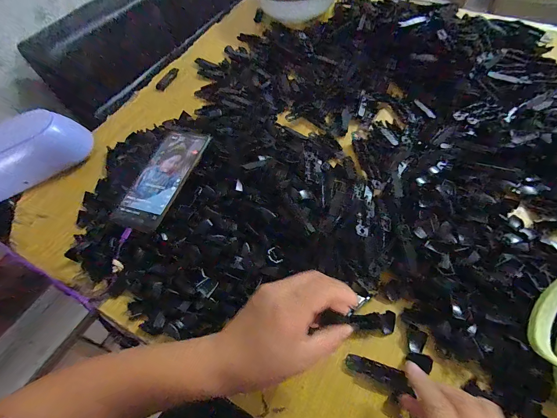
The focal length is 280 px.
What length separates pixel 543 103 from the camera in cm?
42.7

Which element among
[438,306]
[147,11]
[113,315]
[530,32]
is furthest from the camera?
[147,11]

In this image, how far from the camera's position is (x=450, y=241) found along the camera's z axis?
1.026 ft

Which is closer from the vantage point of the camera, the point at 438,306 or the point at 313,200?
the point at 438,306

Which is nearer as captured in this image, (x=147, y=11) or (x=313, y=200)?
(x=313, y=200)

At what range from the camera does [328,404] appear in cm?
27.8

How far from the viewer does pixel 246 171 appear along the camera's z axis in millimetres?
382

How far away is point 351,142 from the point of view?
445 mm

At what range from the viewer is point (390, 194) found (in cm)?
36.7

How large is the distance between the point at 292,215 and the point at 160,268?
172mm

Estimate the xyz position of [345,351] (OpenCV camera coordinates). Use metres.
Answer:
(0.071, 0.151, 0.296)

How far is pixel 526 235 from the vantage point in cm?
33.9

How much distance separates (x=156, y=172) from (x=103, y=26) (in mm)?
757

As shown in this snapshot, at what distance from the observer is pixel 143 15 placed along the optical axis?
0.94 meters

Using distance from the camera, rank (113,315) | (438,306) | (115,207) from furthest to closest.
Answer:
(115,207) > (113,315) > (438,306)

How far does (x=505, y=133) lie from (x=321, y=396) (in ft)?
1.42

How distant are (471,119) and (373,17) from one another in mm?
280

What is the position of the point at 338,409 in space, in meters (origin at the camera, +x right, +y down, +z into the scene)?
(0.059, 0.197, 0.276)

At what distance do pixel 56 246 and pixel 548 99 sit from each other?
78.7 centimetres

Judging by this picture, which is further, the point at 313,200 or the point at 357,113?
the point at 357,113

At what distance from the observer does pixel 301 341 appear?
0.22 m

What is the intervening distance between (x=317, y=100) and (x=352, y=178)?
0.17 metres

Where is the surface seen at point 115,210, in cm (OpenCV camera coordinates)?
(-21.6, 0.1, 37.1)
